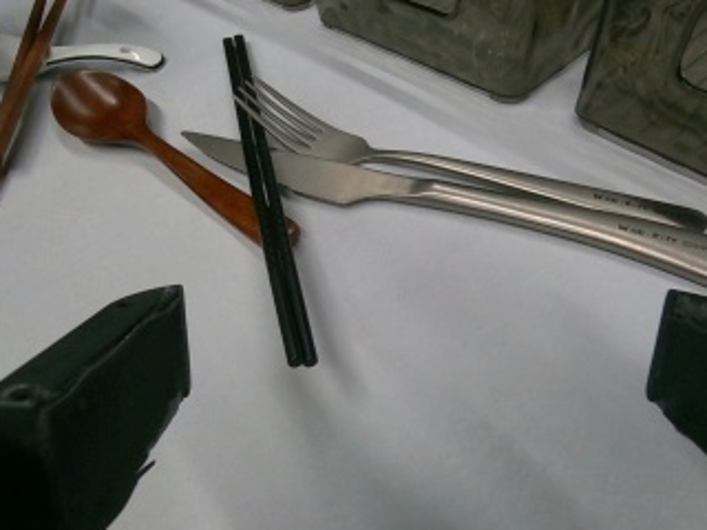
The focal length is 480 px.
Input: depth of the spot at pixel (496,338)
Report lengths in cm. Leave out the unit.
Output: 14.7
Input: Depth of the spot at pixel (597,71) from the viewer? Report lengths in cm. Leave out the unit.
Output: 18.3
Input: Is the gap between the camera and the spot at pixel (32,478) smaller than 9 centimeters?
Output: yes
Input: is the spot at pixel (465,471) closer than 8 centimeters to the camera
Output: no
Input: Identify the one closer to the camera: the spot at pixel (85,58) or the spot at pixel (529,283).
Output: spot at pixel (529,283)
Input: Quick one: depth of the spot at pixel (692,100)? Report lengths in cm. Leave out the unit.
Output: 16.1
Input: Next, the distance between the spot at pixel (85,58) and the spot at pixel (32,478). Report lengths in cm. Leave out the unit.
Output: 32.9
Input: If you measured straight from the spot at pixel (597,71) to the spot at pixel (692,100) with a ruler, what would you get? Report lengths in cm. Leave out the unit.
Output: 3.6
